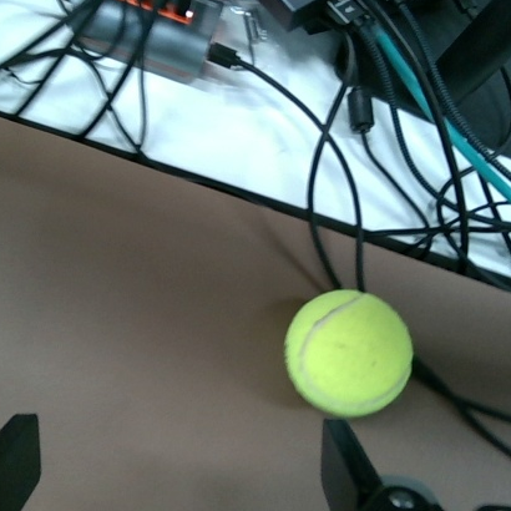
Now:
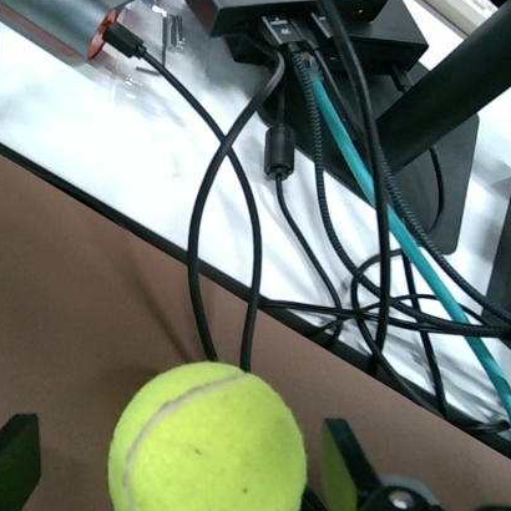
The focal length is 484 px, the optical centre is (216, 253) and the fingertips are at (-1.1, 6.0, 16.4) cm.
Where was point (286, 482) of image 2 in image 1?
[399, 356]
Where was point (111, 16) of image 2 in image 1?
[211, 41]
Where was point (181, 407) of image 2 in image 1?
[326, 322]
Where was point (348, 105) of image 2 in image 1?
[411, 50]
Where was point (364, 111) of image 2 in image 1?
[425, 58]
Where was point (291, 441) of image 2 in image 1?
[399, 332]
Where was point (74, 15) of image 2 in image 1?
[185, 50]
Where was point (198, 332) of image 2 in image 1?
[324, 267]
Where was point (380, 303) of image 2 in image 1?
[460, 217]
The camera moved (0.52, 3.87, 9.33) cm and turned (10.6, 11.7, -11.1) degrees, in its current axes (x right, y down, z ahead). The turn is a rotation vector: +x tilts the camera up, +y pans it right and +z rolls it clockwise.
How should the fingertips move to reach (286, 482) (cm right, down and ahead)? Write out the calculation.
In image 1: (399, 356)
Lens distortion: small, but the parallax is too slight for a reliable depth
Depth by eye ≈ 14.5 cm
Right of the camera = (x - centre x) * depth / focal length = (286 - 216) * 14.5 / 484 = 2.1 cm
Down from the camera = (y - centre y) * depth / focal length = (482 - 253) * 14.5 / 484 = 6.9 cm
From the fingertips = (right, down, depth) - fingertips = (2.1, 6.9, 14.5) - (-1.1, 6.0, 16.4) = (3.2, 0.9, -1.9) cm
Between the fingers? maybe
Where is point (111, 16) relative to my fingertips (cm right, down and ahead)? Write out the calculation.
In image 1: (211, 41)
Lens distortion: small
Without the rotation = (211, 41) rotated by (-10.6, -11.7, 11.1) degrees = (145, 132)
Shift in y = 132 - 16 = 116 px
Pixels from centre = 132 - 253 = -121 px
Depth = (focal length * move down - pixels from centre * move ahead) / shift = (484 * 3.87 - (-121) * 9.33) / 116 = (1873.08 - (-1128.93)) / 116 = 3002.01 / 116 = 25.9 cm
Right of the camera = (x - centre x) * depth / focal length = (111 - 216) * 25.9 / 484 = -5.6 cm
Down from the camera = (y - centre y) * depth / focal length = (16 - 253) * 25.9 / 484 = -12.7 cm
From the fingertips = (right, down, depth) - fingertips = (-5.6, -12.7, 25.9) - (-1.1, 6.0, 16.4) = (-4.5, -18.7, 9.5) cm
Between the fingers? no
